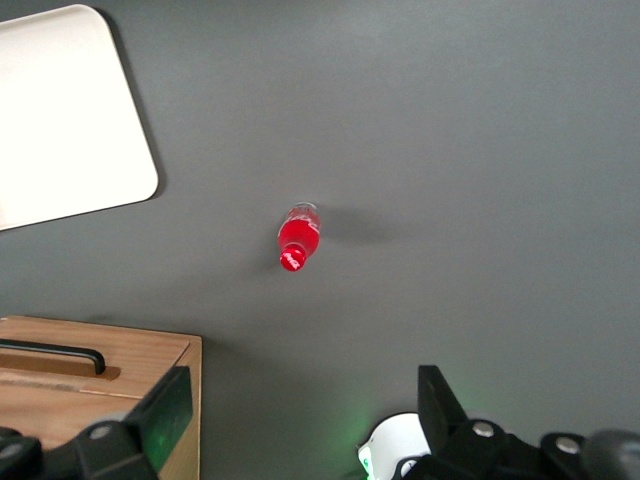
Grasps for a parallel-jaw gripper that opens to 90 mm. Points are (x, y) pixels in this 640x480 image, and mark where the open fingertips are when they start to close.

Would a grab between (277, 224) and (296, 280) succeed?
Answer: Yes

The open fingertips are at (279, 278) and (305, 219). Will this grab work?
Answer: Yes

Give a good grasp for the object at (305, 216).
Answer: [[265, 239], [324, 262]]

